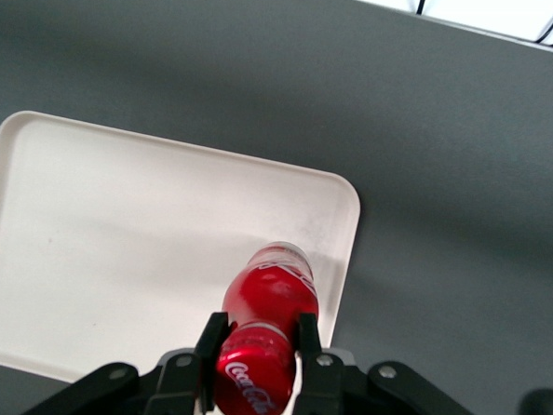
Query: Camera-to-bottle seen at column 268, row 307 range? Use a full sentence.
Result: The bottle seen at column 268, row 307 has a depth from the camera of 14.8 cm.
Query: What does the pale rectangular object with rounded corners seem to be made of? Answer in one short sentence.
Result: It seems to be made of smooth plastic.
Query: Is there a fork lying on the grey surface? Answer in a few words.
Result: No, there isn't.
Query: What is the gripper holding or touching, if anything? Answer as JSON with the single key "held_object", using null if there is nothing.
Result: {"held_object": "red Coca-Cola bottle"}
Query: Now find how far the point at column 545, row 242 is from the tray seen at column 119, row 228. Reply in plain English.
Result: Straight-line distance, the tray seen at column 119, row 228 to the point at column 545, row 242: 42.4 cm.
